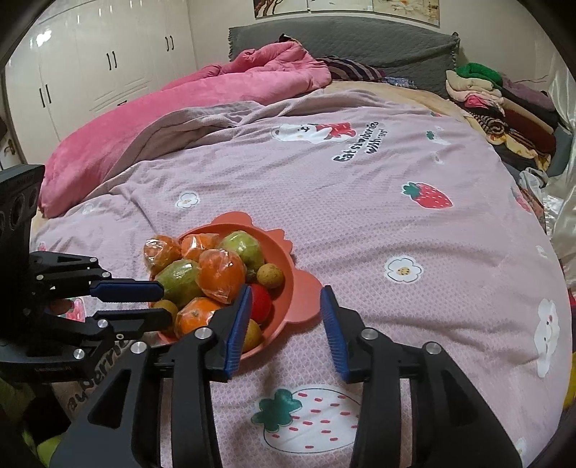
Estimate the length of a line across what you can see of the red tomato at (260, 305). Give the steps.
Real size ≈ 2.9 cm
Edge pixels: (260, 285), (261, 323)
Apparent size = √((261 − 260)² + (323 − 285)²) = 38 px
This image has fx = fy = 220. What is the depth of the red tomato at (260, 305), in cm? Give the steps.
Depth = focal length × real size / apparent size = 220 × 2.9 / 38 = 16.8 cm
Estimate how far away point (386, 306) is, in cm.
15.3
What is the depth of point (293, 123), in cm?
45.0
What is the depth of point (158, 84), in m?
1.755
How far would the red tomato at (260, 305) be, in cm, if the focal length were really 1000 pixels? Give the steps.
Depth = focal length × real size / apparent size = 1000 × 2.9 / 38 = 76.3 cm
